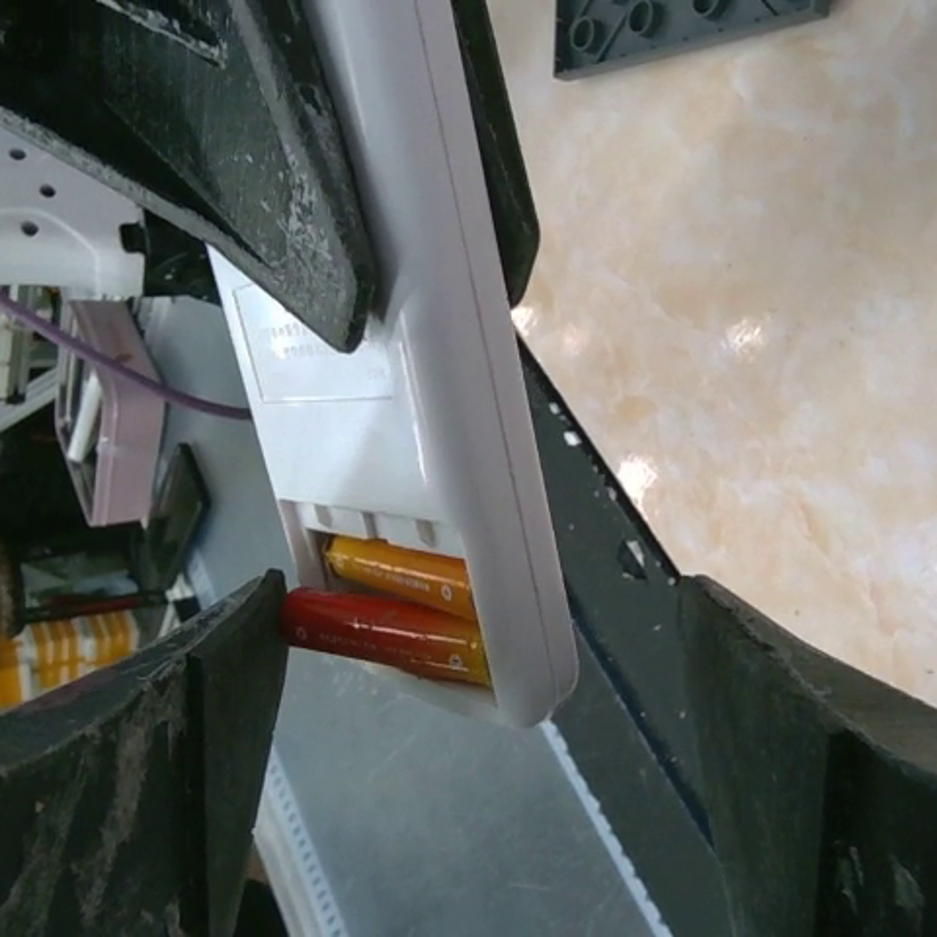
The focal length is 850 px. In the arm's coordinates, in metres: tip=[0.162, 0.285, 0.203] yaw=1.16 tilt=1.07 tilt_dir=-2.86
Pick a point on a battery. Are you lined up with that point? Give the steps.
Battery: at (375, 629)
Spot straight below the gripper: (483, 590)
Offset right in the picture ≈ 0.009 m (measured in the arm's xy plane; from this camera angle, the point appears left of the landing spot)
Offset up in the picture ≈ 0.000 m
Picture right, in the arm's axes = (cos(yaw), sin(yaw)) = (cos(1.16), sin(1.16)) = (0.399, 0.917)
Picture up, in the arm's axes = (-sin(yaw), cos(yaw)) = (-0.917, 0.399)
Move = offset right × picture right + offset up × picture up = 0.009 × (0.399, 0.917) + 0.000 × (-0.917, 0.399) = (0.004, 0.008) m
Target = tip + move = (0.162, 0.285) + (0.004, 0.008) = (0.166, 0.293) m
Distance to move = √(0.004² + 0.008²) = 0.009 m
Lined up (within 0.02 m)? 0.009 < 0.02, so yes
